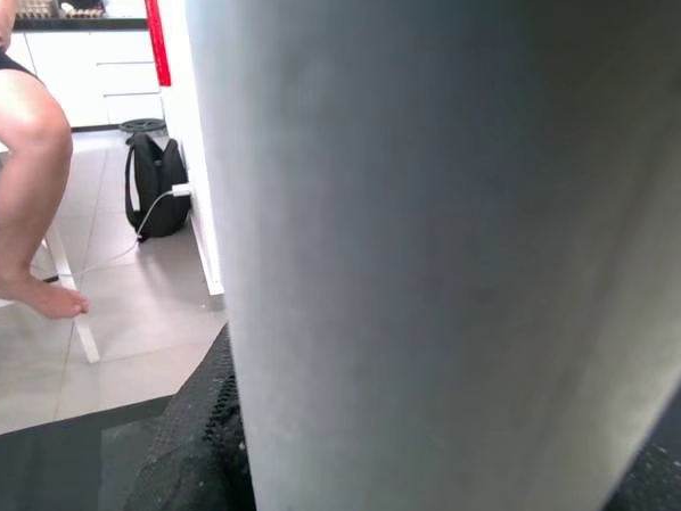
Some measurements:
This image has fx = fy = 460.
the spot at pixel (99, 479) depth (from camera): 0.186 metres
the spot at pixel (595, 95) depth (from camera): 0.038 metres
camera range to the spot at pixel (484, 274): 0.045 metres
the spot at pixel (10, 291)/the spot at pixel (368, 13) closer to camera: the spot at pixel (368, 13)
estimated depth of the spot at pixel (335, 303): 0.049 metres
